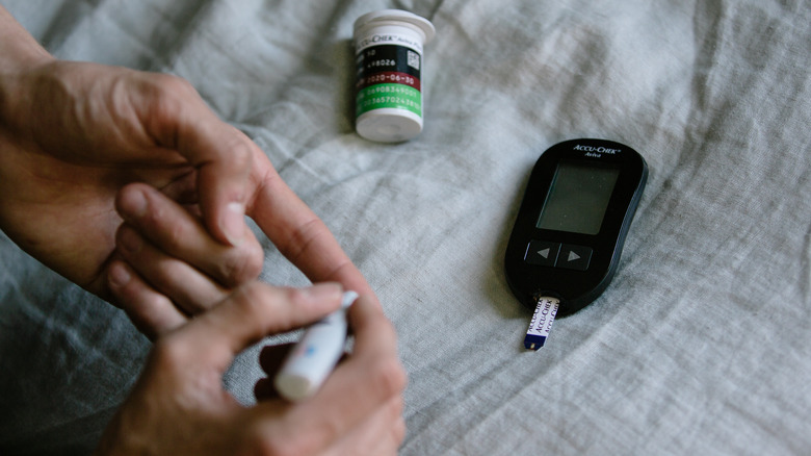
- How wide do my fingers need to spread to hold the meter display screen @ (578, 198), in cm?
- 3.6 centimeters.
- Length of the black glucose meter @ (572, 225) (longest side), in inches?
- 3.7 inches.
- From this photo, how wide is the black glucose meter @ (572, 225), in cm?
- 4.7 centimeters.
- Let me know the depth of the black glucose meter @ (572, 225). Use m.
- 0.460 meters.
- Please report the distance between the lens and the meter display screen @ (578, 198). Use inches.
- 18.5 inches.
